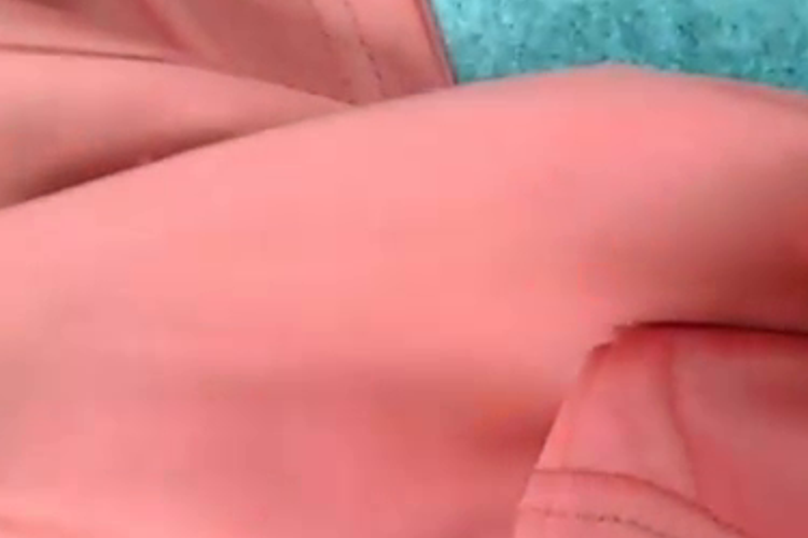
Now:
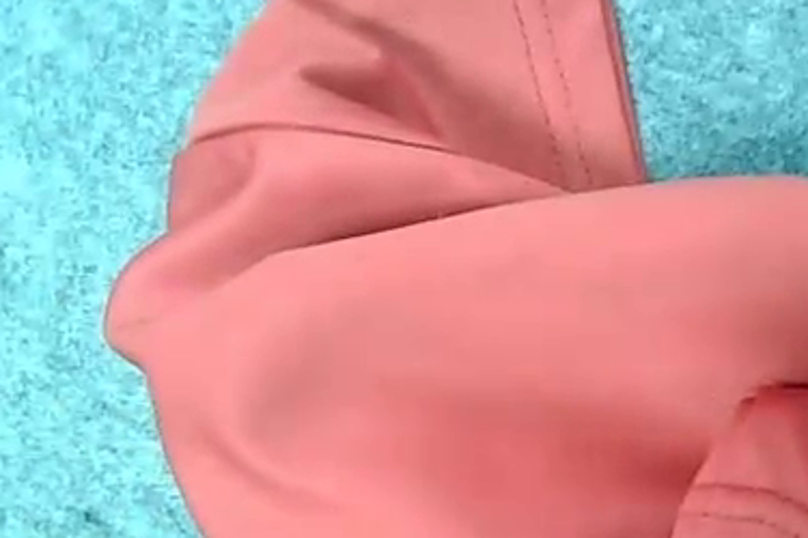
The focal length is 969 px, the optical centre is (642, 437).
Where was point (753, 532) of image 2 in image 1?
[605, 533]
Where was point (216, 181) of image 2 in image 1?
out of view
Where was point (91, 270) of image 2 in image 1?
out of view
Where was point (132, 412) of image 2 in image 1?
out of view
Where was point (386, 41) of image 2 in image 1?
out of view
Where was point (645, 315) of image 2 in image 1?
[448, 265]
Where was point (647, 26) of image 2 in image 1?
out of view
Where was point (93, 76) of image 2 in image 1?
out of view
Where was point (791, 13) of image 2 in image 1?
out of view
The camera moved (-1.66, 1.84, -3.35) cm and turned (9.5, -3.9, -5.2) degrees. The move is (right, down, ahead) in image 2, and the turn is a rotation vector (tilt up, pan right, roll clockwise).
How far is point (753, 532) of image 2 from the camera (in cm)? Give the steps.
In image 1: (605, 533)
Lens distortion: small
Without the rotation = (605, 533) rotated by (-9.5, 3.9, 5.2) degrees = (655, 698)
Parallax in y = 698 - 532 = 166 px
Pixels from centre = 698 - 437 = 261 px
Depth = (focal length · move down - pixels from centre · move ahead) / parallax = (969 · 1.84 - 261 · (-3.35)) / 166 = (1782.96 - (-874.35)) / 166 = 2657.31 / 166 = 16.0 cm
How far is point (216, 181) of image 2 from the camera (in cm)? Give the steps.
In image 1: out of view, so can't triangulate
Depth by eye ≈ 17.8 cm
